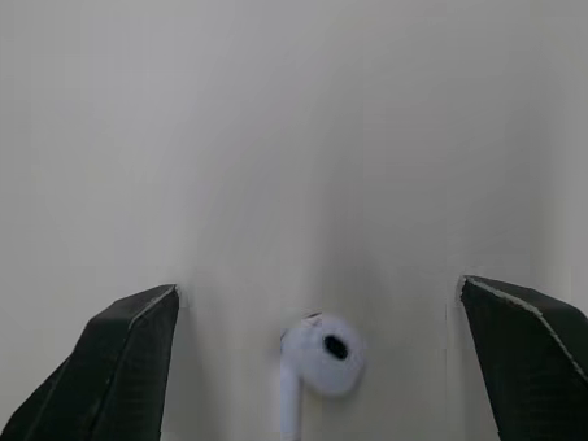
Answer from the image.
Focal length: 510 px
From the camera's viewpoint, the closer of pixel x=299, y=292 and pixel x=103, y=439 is pixel x=103, y=439.
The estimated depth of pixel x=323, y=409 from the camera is 103 mm.
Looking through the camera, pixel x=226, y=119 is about 106 mm away.
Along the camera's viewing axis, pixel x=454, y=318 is 104 mm out.
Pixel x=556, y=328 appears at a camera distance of 71 mm.
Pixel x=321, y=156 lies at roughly 106 mm from the camera.
